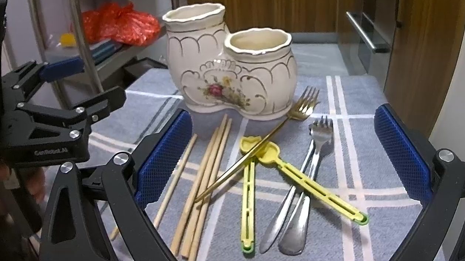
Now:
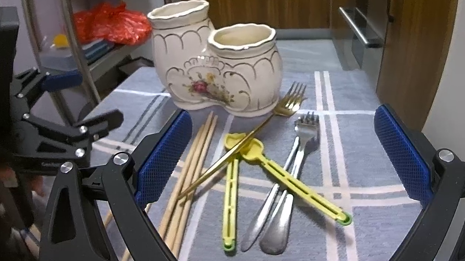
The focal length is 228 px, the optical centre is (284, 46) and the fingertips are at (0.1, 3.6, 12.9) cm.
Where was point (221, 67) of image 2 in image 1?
[238, 71]
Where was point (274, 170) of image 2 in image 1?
[291, 173]
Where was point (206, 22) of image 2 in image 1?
[222, 26]
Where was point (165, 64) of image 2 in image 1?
[180, 67]
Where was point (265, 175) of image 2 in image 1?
[282, 177]
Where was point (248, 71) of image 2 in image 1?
[265, 75]
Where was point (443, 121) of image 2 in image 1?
[453, 126]
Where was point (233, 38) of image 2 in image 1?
[248, 42]
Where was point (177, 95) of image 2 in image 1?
[191, 98]
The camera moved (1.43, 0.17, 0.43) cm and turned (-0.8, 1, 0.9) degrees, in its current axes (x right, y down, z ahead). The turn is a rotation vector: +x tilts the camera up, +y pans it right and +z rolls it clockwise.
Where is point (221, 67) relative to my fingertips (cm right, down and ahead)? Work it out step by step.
Match in image 1: (238, 71)
Lens distortion: too large to triangulate
Estimated depth ≈ 24.4 cm
Right of the camera ≈ -6.9 cm
Down from the camera ≈ 2.4 cm
From the fingertips = (right, down, depth) − fingertips = (-6.9, 2.4, 24.4) − (0.1, 3.6, 12.9) = (-7.0, -1.2, 11.5) cm
Between the fingers? no
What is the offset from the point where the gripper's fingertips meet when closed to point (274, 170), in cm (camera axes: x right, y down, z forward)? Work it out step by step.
Match in image 1: (291, 173)
Lens distortion: too large to triangulate
Estimated depth ≈ 18.4 cm
Right of the camera ≈ -0.9 cm
Down from the camera ≈ 11.2 cm
From the fingertips = (right, down, depth) − fingertips = (-0.9, 11.2, 18.4) − (0.1, 3.6, 12.9) = (-1.0, 7.6, 5.5) cm
Between the fingers? no
